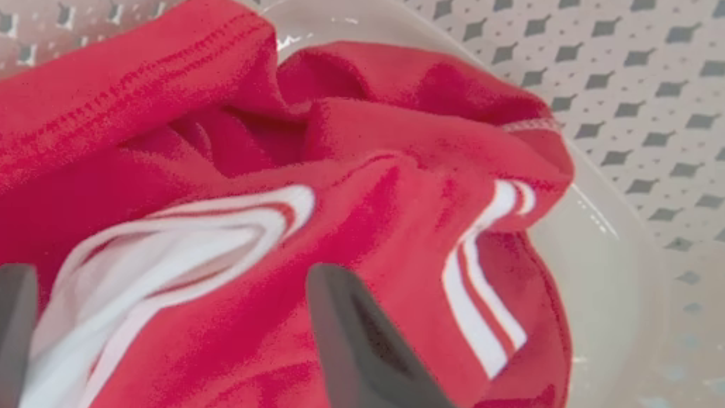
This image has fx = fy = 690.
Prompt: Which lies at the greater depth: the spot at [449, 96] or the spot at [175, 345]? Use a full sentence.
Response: Of the spot at [449, 96] and the spot at [175, 345], the camera is farther from the spot at [449, 96].

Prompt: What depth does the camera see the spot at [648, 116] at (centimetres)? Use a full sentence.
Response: The spot at [648, 116] lies at roughly 19.7 centimeters from the camera.

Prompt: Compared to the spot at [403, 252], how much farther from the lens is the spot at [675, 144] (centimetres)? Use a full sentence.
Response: From the camera, the spot at [675, 144] is more distant than the spot at [403, 252] by 6.6 centimeters.

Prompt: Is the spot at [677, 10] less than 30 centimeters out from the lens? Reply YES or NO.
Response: YES.

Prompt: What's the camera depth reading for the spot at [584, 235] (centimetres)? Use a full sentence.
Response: Relative to the camera, the spot at [584, 235] sits at a depth of 23.3 centimeters.

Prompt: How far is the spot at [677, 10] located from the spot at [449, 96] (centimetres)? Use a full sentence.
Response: The estimated distance from the spot at [449, 96] to the spot at [677, 10] is 5.2 centimeters.

